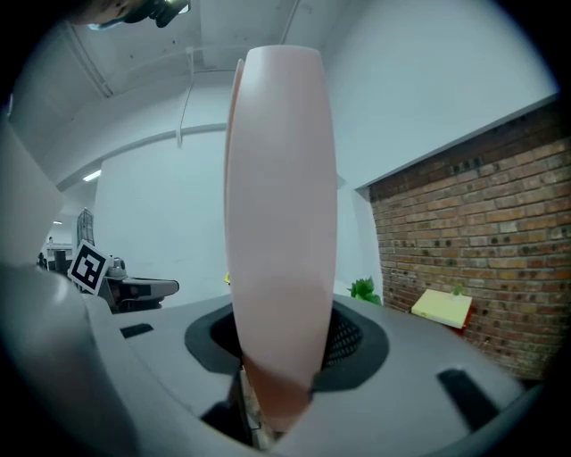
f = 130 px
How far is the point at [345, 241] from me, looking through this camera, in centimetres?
About 113 centimetres from the camera.

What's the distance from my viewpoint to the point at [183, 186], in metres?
0.85 metres or so.

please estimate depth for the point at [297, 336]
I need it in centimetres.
Roughly 6 centimetres from the viewpoint.

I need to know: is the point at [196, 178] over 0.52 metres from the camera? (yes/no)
Yes.

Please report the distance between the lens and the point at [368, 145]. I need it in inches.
Estimated at 32 inches.

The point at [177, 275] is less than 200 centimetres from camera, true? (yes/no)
Yes.

